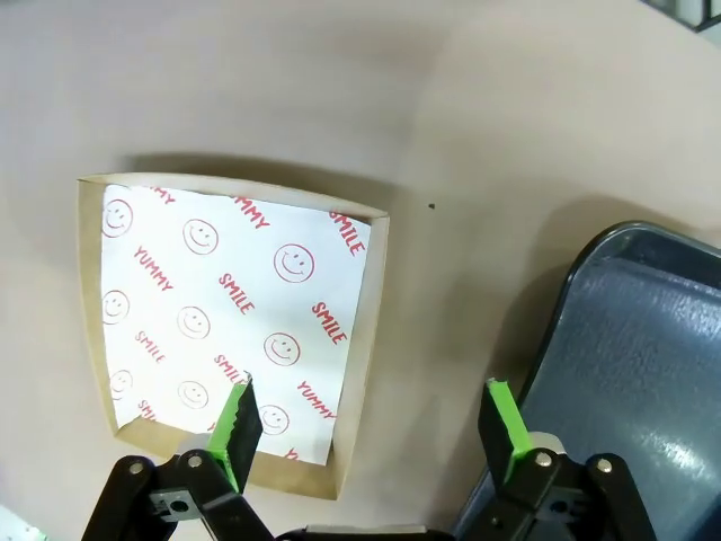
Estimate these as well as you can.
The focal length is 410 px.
**depth from camera for pixel (290, 210)**
16.4 centimeters.

**Please determine whether pixel (114, 519) is closer to the camera than pixel (568, 154). (yes/no)**
Yes.

**i need the depth for pixel (362, 306)**
17.6 centimeters.

**Say the depth of pixel (366, 184).**
16.1 centimeters.

**camera to pixel (70, 440) distance pls**
24.0 centimeters.

**Pixel (320, 418) is how far from the camera?**
20.0 centimeters.

